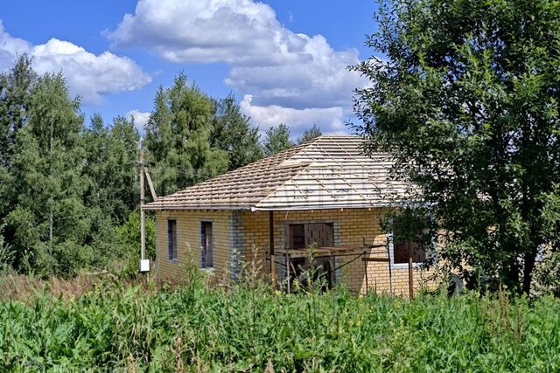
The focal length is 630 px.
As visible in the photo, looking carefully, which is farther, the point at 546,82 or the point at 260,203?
the point at 260,203

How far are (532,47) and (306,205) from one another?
7308mm

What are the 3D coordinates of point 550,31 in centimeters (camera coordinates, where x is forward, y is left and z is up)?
(761, -328, 188)

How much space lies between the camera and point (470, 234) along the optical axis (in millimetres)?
7645

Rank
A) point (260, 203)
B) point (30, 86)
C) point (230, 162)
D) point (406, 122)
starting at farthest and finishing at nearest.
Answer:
point (230, 162)
point (30, 86)
point (260, 203)
point (406, 122)

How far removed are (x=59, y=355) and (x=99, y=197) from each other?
33.0m

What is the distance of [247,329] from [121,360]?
2.76 feet

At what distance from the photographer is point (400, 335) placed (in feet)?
13.6

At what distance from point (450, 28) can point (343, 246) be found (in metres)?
8.03

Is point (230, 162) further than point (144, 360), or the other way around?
point (230, 162)

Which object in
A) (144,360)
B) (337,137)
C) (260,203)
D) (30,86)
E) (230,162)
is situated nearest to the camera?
(144,360)

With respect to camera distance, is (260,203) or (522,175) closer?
(522,175)

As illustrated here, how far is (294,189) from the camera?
14602 millimetres

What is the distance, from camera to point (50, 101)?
1064 inches

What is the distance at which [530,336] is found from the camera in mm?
4840

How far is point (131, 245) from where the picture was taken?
30.2 meters

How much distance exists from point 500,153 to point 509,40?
4.95 feet

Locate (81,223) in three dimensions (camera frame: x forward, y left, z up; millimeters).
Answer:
(26812, 8474, -1571)

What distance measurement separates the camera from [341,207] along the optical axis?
14.3m

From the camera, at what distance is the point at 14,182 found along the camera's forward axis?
26.6m

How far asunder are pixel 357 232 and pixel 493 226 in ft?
26.5

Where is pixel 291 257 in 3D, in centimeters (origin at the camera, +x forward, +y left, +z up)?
(1455, -27, -164)

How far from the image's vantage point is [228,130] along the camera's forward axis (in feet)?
136
